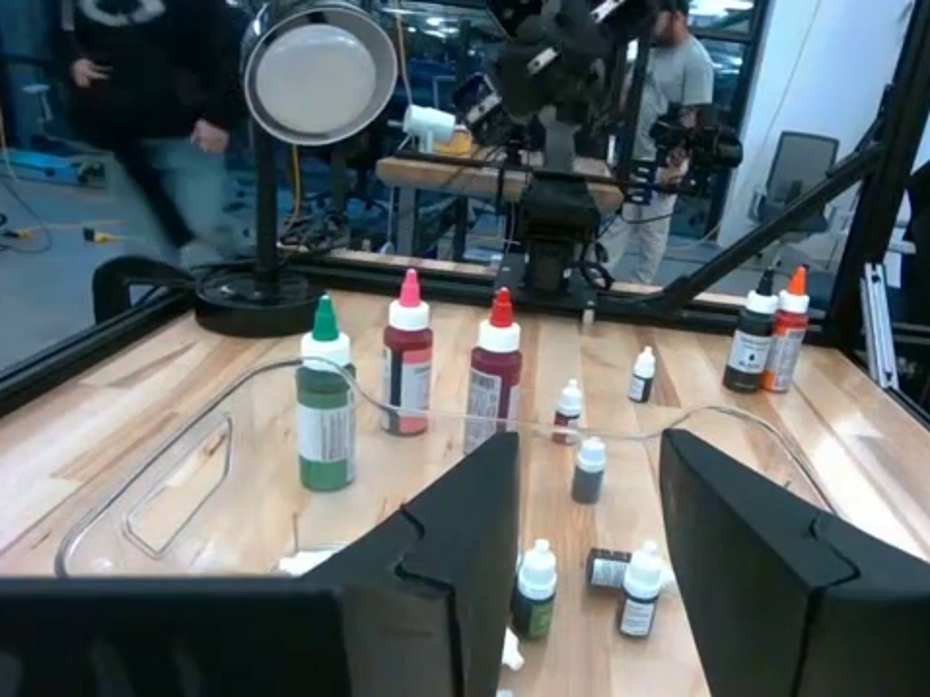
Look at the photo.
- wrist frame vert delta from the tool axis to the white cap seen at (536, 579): 14.5 cm down
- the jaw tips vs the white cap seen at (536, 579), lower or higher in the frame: higher
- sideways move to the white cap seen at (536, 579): 1.2 cm to the left
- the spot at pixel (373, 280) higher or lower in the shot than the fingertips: higher
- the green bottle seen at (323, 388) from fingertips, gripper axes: 13.7 cm to the left, 9.0 cm down, 24.2 cm forward
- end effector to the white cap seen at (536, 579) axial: 14.5 cm
